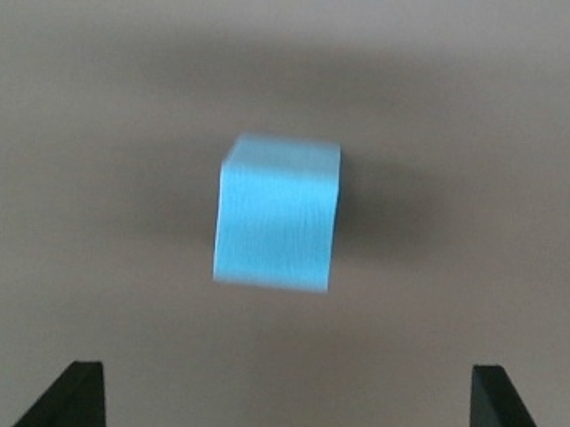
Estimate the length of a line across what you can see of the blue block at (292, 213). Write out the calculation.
Physical span ≈ 5.8 cm
Endpoints: (218, 206), (335, 218)
Span in pixels = √((335 - 218)² + (218 - 206)²) = 118 px
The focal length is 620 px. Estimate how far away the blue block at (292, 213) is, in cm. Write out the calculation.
Distance from the camera = focal length × physical span / span in pixels = 620 × 5.8 / 118 = 30.5 cm
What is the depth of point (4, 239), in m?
0.388
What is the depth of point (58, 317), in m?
0.403
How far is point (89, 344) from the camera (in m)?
0.409
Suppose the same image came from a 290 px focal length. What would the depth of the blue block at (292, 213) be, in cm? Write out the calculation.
Distance from the camera = focal length × physical span / span in pixels = 290 × 5.8 / 118 = 14.3 cm
